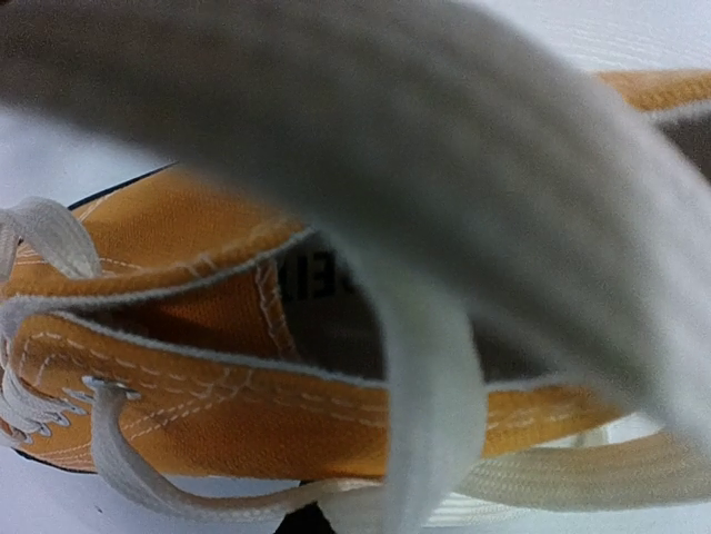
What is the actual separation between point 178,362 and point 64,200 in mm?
121

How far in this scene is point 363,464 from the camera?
2.49 inches

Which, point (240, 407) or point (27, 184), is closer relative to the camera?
point (240, 407)

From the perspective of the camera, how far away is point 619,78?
7.7 cm

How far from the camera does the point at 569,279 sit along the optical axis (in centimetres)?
6.9

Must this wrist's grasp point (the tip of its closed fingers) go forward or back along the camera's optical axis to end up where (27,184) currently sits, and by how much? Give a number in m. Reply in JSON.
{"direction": "forward", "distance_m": 0.046}

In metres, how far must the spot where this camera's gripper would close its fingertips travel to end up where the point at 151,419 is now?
0.052

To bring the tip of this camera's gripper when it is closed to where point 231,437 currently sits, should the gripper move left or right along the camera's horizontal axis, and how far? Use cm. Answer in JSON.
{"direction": "left", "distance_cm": 2.2}

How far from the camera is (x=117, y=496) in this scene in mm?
124

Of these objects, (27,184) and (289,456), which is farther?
(27,184)

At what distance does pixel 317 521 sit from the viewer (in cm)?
5.7

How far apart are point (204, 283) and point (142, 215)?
0.023 metres

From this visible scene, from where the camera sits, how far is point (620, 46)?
77 millimetres

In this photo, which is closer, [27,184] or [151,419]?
[151,419]

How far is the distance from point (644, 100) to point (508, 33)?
0.043m

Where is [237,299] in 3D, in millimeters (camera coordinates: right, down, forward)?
(-19, 7, 65)

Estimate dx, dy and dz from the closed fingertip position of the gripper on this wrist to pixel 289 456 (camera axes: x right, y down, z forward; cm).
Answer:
(-1.1, -1.5, -2.9)

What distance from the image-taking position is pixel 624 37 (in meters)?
0.076

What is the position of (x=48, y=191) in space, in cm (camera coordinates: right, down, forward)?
(-13.5, -3.1, 13.3)

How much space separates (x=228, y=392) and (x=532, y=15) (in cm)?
12.1

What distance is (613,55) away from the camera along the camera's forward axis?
0.254 feet

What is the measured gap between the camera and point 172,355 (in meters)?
0.060

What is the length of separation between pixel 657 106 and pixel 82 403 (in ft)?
0.543

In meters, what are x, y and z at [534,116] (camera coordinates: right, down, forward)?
(0.048, -0.036, 0.083)

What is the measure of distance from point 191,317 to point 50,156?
14.1 centimetres
